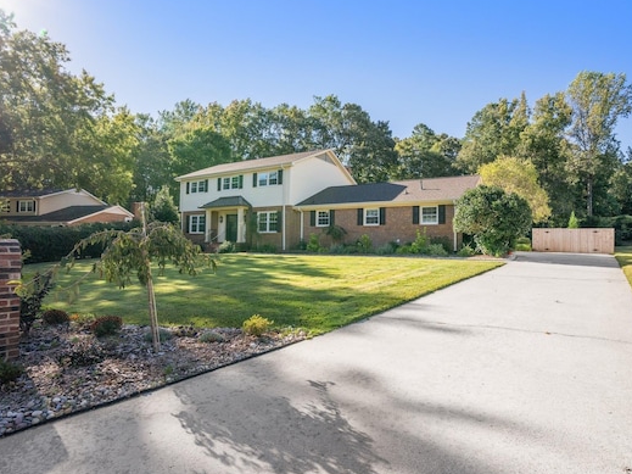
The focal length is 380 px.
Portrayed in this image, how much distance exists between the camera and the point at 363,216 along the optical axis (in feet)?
71.2

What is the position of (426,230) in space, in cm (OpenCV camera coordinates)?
(575, -32, 1954)

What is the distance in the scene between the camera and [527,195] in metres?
26.0

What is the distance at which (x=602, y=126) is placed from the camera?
3345 centimetres

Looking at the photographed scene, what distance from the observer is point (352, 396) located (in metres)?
3.13

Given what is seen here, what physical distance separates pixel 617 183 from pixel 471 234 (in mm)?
28552

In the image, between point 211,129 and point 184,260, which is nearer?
point 184,260

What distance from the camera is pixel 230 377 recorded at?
11.7 feet

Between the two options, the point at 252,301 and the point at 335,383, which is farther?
the point at 252,301

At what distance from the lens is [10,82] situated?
18851 mm

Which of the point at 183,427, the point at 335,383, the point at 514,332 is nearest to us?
the point at 183,427

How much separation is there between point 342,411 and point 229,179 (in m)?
24.5

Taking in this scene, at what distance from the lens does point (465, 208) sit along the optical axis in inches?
656

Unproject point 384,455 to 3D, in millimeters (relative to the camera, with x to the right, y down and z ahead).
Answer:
(413, 1324, 2264)

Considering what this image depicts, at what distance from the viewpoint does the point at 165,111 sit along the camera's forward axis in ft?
158

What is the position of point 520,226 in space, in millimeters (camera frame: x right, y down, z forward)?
(8717, -467, 16053)

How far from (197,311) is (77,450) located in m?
4.10

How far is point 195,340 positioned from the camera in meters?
4.70

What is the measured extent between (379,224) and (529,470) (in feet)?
63.3

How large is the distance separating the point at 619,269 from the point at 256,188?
19.0 m

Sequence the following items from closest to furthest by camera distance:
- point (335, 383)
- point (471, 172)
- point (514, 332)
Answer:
point (335, 383), point (514, 332), point (471, 172)

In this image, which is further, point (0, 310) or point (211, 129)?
point (211, 129)

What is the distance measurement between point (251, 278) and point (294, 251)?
1200 centimetres
